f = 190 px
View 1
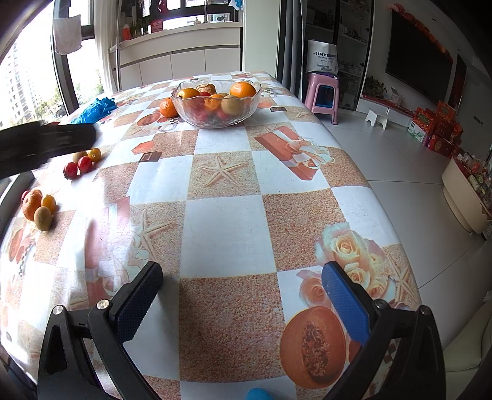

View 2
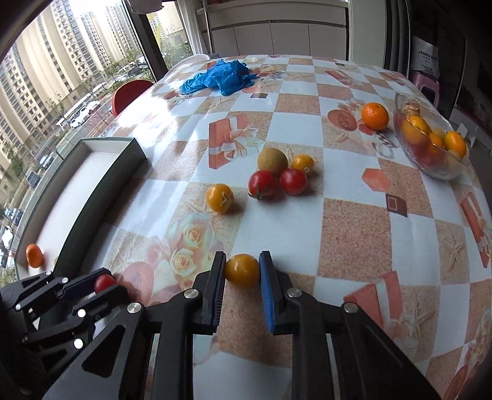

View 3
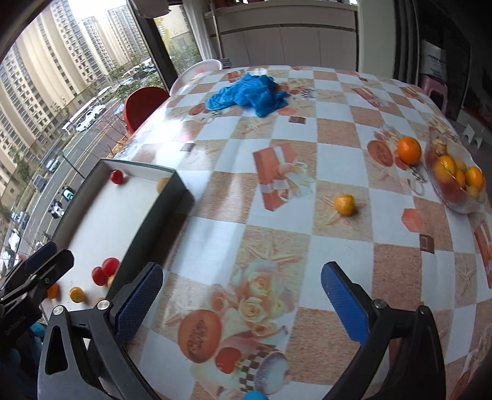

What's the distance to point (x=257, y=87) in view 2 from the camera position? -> approximately 280 mm
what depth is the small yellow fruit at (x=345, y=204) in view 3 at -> approximately 157 mm
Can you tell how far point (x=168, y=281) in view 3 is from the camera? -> approximately 169 mm
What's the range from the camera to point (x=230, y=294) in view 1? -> approximately 105 mm
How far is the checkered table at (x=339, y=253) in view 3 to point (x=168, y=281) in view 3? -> approximately 164 mm
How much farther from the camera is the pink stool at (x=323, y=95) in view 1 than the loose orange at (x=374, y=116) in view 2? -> 1166 mm
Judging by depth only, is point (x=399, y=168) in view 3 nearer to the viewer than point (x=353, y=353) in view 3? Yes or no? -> no
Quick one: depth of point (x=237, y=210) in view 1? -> approximately 145 mm
